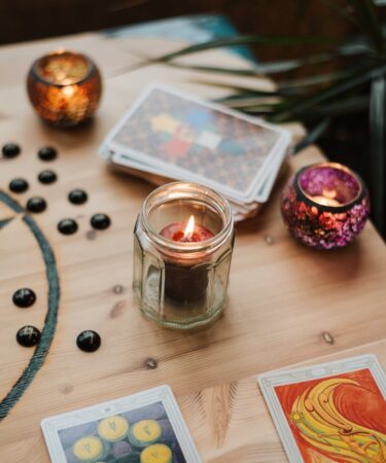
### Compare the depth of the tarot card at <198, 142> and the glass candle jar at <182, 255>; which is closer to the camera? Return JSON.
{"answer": "glass candle jar"}

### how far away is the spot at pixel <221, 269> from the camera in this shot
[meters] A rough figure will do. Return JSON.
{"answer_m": 0.64}

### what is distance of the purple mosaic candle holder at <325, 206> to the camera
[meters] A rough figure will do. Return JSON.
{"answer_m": 0.66}

